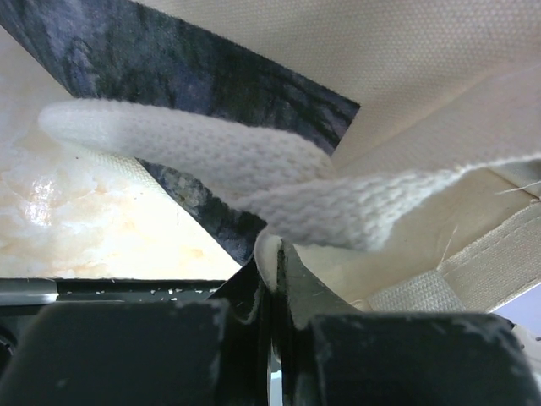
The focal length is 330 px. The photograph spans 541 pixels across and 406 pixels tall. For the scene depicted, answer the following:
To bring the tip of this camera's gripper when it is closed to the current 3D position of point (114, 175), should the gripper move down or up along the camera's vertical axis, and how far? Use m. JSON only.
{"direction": "up", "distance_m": 0.038}

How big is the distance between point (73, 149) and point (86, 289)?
0.345 feet

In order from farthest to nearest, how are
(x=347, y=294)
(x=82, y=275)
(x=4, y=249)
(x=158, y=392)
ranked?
(x=82, y=275), (x=4, y=249), (x=347, y=294), (x=158, y=392)

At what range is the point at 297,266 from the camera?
0.111 metres

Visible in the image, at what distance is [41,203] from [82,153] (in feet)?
0.131

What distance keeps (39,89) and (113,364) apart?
208 mm

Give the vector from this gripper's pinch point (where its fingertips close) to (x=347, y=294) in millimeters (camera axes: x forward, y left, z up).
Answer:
(22, -37, -28)

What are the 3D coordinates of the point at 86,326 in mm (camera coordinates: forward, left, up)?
(33, 19, -12)

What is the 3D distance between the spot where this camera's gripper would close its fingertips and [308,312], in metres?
0.076

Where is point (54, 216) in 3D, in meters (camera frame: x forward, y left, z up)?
(0.212, 0.143, -0.009)

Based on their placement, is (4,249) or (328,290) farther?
(4,249)

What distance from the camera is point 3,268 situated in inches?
8.15

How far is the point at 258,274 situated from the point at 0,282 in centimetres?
20.3

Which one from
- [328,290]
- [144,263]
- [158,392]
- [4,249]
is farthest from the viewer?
[144,263]

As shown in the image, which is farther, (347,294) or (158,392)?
(347,294)

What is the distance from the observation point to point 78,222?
8.68 inches

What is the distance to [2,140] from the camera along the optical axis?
0.600 ft

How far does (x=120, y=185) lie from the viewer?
227 mm

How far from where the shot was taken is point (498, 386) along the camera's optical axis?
0.029 m

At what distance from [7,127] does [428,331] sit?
9.02 inches

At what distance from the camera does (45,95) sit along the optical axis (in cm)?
18.6

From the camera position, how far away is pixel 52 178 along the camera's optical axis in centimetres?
20.3

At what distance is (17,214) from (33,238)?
0.018 metres

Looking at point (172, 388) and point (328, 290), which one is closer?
point (172, 388)

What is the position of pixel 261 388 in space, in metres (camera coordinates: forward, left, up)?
(0.070, 0.003, -0.039)

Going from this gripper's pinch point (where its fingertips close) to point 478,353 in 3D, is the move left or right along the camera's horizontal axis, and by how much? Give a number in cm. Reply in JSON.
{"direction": "right", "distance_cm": 1.8}

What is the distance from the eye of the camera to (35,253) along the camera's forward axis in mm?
213
